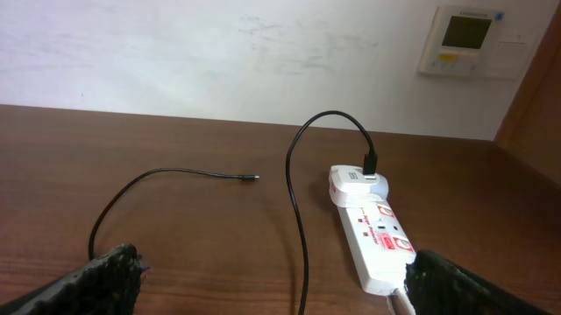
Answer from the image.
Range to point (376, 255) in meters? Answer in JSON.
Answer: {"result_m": 0.294}
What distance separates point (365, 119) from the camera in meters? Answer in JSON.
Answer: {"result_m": 0.643}
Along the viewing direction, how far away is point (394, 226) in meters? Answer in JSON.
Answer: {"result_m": 0.336}
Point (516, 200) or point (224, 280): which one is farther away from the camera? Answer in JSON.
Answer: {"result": "point (516, 200)"}
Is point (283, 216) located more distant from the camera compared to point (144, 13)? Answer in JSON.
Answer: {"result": false}
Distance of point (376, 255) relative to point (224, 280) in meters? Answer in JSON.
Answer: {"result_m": 0.157}
